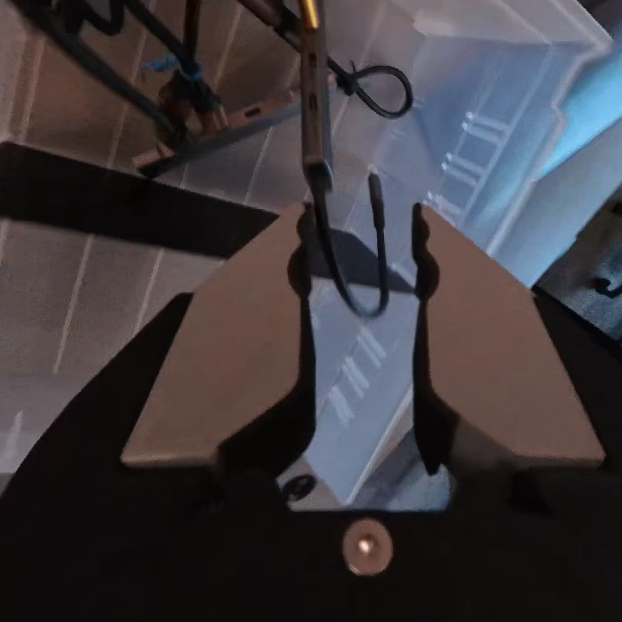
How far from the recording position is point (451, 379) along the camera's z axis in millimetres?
75

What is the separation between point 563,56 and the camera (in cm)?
16.1

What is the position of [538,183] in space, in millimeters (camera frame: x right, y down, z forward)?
(187, -105, 316)

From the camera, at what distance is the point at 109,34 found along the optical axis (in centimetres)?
16.4

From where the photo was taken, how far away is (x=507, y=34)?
0.581 ft

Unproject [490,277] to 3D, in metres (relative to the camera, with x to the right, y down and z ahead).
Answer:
(0.042, -0.009, 0.095)

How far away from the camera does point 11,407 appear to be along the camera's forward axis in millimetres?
264

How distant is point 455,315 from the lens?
86mm

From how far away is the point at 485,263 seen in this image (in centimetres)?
9.8

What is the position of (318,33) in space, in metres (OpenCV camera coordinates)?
(0.003, -0.087, 0.124)

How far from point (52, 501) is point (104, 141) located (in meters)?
0.190

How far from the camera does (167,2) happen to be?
7.15 inches

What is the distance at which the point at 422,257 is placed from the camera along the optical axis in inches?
4.08
